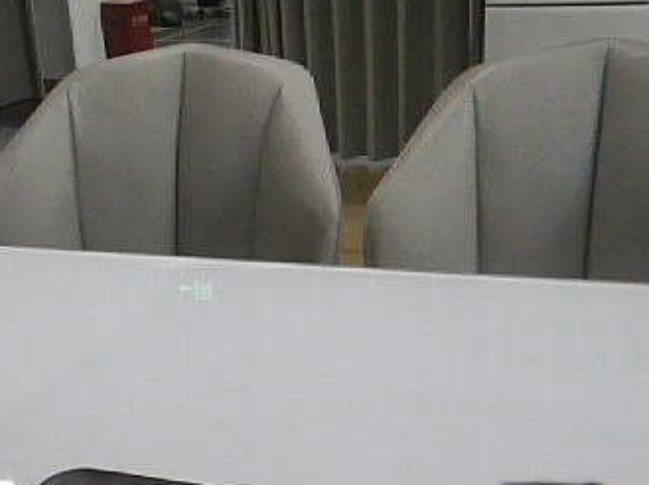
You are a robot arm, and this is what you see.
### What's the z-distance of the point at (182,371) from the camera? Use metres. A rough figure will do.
About 0.75 metres from the camera.

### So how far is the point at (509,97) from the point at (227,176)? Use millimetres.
Roughly 364 millimetres in a straight line.

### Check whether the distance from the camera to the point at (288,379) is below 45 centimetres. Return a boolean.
false

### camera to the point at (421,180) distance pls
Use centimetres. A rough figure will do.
I'd estimate 116 centimetres.

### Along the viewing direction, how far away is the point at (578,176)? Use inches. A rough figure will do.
Close to 47 inches.

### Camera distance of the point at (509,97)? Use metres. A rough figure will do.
1.19 metres from the camera.

